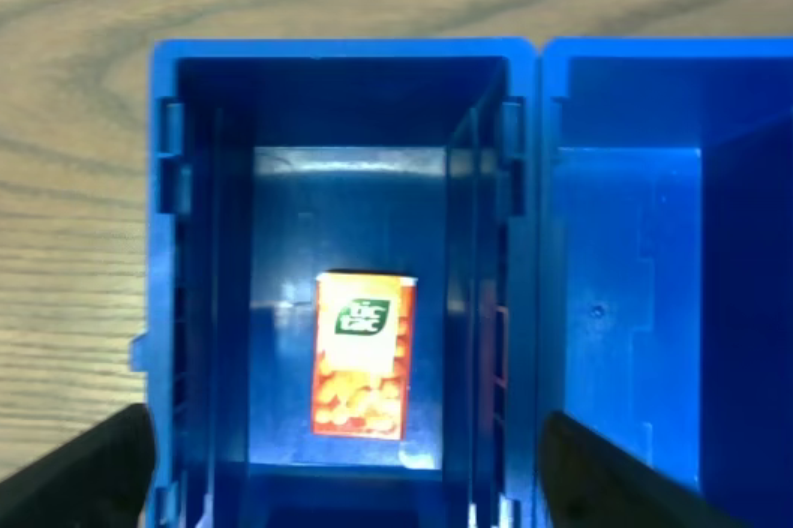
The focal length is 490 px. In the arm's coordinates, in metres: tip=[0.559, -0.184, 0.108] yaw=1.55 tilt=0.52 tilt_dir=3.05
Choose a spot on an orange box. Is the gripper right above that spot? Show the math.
Orange box: at (365, 300)
Spot straight below the gripper: (341, 378)
Gap right in the image: about 0.007 m
Gap up in the image: about 0.025 m
Image right, in the arm's axes = (cos(yaw), sin(yaw)) = (cos(1.55), sin(1.55)) = (0.021, 1.000)
Image up, in the arm's axes = (-sin(yaw), cos(yaw)) = (-1.000, 0.021)
Move = gap right * image right + gap up * image up = 0.007 * (0.021, 1.000) + 0.025 * (-1.000, 0.021) = (-0.025, 0.008) m
Goal = tip + move = (0.559, -0.184) + (-0.025, 0.008) = (0.534, -0.176) m
Distance to move = sqrt((-0.025)^2 + 0.008^2) = 0.026 m
Lined up (within 0.02 m)? 0.026 >= 0.02, so no
